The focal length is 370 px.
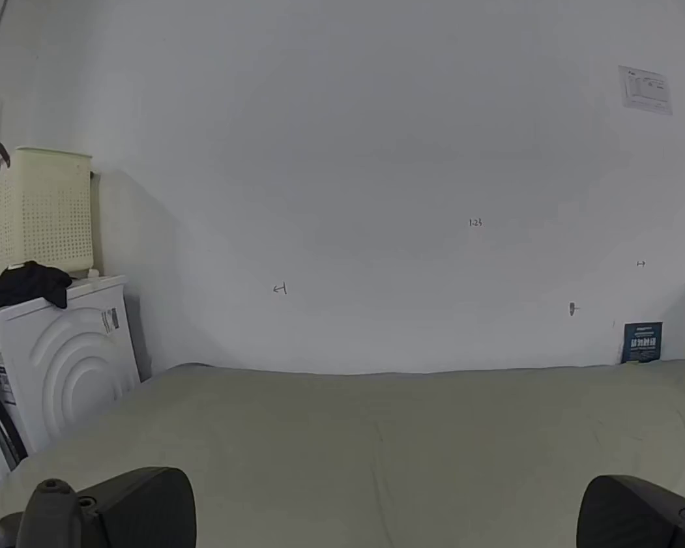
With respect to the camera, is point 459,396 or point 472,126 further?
point 472,126

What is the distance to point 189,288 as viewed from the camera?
1304 millimetres

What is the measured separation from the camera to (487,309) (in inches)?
43.63

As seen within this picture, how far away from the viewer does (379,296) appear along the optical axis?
1.170m

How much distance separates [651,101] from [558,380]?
104.7 centimetres

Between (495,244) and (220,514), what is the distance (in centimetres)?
102.0

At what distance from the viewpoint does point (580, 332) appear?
41.46 inches

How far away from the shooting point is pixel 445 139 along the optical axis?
1.077 m

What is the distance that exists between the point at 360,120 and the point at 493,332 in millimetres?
808

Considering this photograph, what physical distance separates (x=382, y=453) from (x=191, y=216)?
1029 millimetres

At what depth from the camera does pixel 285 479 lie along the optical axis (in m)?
0.602

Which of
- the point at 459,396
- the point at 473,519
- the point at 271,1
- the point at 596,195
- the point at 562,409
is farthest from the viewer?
the point at 271,1

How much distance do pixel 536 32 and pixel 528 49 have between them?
0.080 meters

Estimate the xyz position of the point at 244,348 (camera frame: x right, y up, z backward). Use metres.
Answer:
(-0.354, -0.262, -1.284)

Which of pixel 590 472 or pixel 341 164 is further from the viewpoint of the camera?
pixel 341 164

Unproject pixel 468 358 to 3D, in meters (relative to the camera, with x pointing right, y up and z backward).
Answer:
(0.408, -0.273, -1.134)

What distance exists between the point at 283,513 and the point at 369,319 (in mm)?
736

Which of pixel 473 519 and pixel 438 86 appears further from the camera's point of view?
pixel 438 86

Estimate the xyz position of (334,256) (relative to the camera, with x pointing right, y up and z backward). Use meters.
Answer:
(-0.028, 0.057, -1.185)

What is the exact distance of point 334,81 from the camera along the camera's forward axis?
1.120 metres

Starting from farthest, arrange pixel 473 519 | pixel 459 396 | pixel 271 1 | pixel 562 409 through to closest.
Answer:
pixel 271 1 > pixel 459 396 > pixel 562 409 > pixel 473 519

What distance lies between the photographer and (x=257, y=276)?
1244mm

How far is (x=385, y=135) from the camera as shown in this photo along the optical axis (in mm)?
1111
